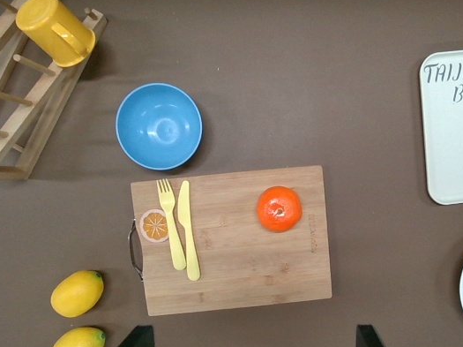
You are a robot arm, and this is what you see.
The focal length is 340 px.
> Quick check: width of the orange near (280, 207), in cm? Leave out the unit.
7.2
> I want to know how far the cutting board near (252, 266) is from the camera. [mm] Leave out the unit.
601
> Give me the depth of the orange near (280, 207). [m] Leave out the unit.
0.537
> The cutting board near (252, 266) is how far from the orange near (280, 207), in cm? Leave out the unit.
13.0
